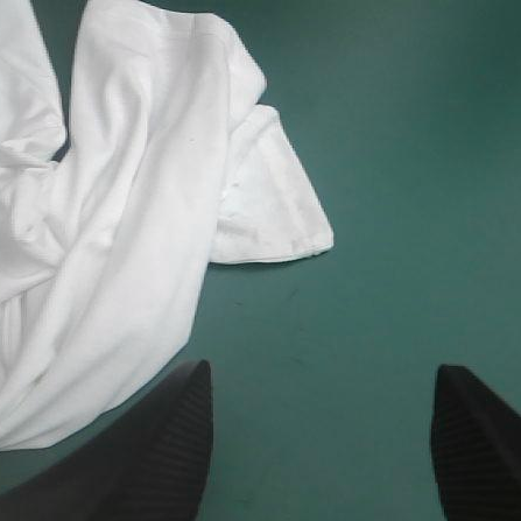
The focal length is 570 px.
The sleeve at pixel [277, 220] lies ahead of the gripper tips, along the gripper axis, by 27.6 cm.
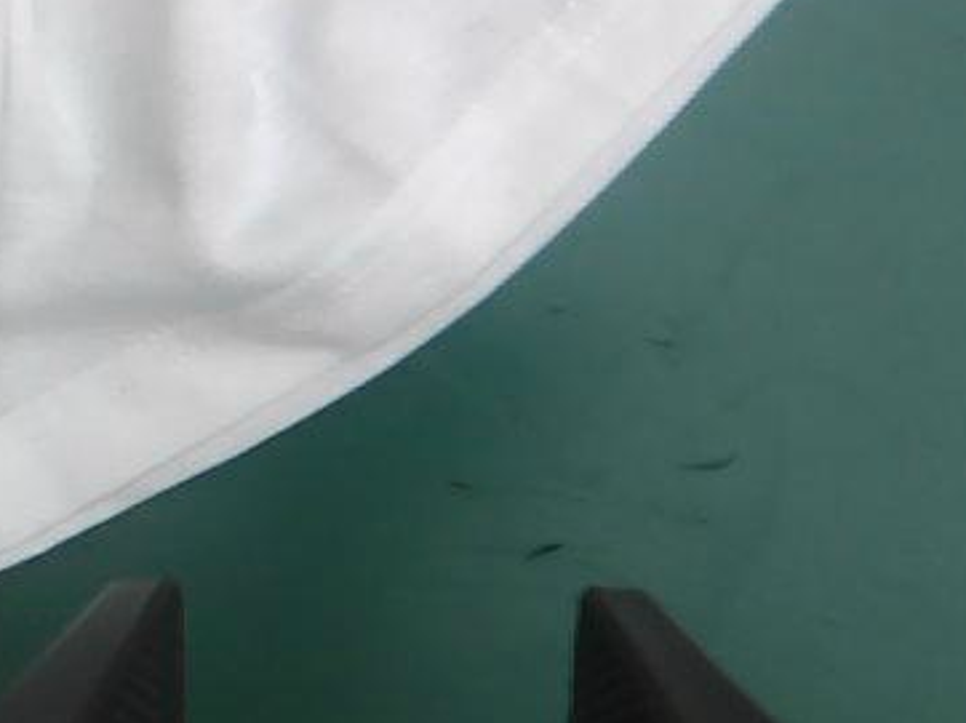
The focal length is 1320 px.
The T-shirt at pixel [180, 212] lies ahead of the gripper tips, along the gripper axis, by 11.0 cm.
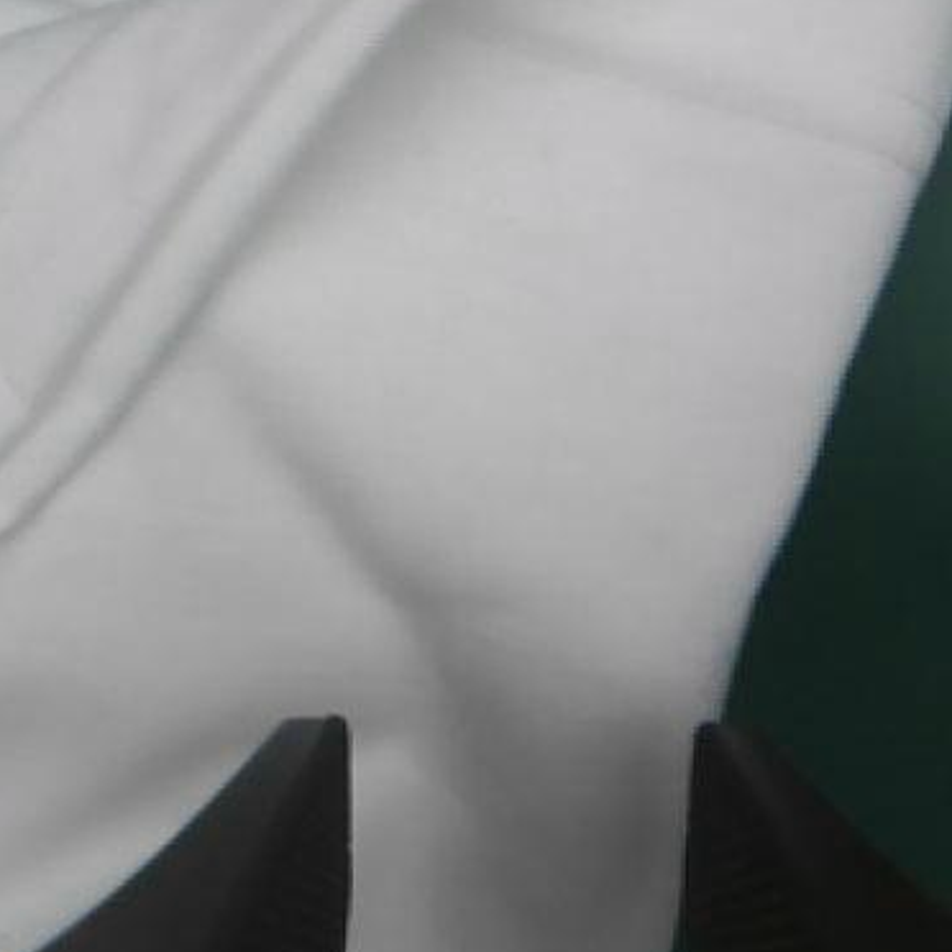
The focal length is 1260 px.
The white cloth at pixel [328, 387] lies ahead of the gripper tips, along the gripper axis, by 5.8 cm.
